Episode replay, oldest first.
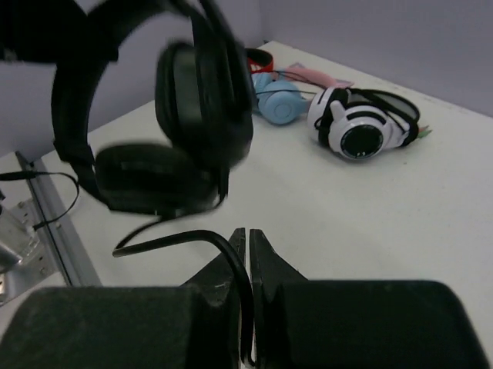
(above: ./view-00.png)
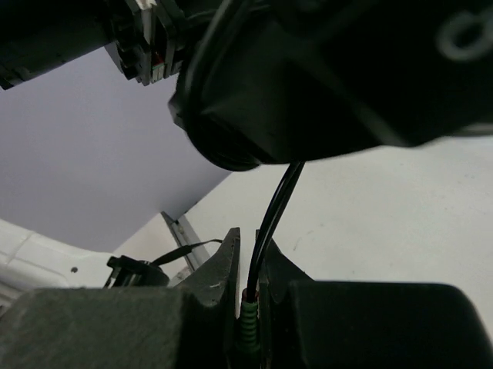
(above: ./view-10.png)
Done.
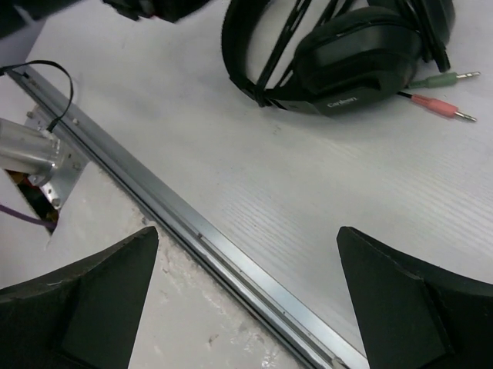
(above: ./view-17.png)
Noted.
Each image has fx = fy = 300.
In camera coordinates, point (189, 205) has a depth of 32.2cm.
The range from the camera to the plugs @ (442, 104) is 22.7cm.
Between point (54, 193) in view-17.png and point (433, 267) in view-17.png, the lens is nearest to point (433, 267) in view-17.png.
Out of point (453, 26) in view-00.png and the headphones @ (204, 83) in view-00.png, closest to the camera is the headphones @ (204, 83) in view-00.png.
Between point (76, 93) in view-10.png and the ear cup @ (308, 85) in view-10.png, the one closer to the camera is the ear cup @ (308, 85) in view-10.png.
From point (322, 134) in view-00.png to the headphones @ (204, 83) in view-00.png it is 36.3cm.
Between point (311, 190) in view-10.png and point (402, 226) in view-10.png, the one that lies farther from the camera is point (311, 190) in view-10.png.
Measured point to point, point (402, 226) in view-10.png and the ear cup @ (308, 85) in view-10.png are 39.2cm apart.
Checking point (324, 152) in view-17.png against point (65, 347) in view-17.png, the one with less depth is point (65, 347) in view-17.png.
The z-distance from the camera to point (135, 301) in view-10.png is 3.3cm.
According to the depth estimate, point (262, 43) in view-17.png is 32.1cm from the camera.
